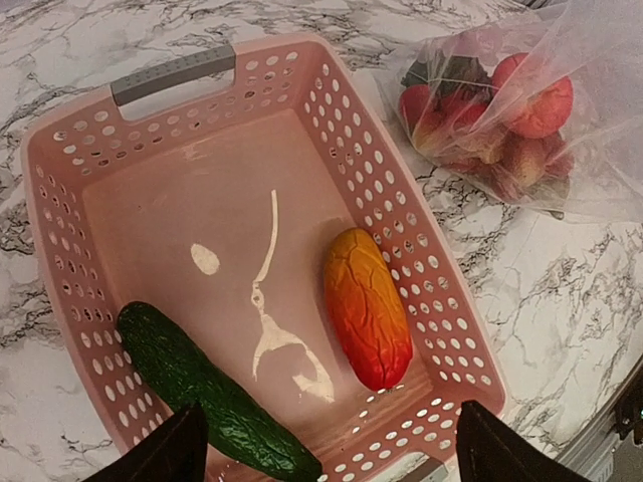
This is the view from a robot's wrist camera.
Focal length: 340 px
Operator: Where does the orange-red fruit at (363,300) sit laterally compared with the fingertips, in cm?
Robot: right 2.1
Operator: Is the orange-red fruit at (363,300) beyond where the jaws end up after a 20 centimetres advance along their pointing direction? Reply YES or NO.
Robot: NO
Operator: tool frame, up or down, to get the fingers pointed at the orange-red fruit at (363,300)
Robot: down
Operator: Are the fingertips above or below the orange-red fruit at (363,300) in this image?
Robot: below
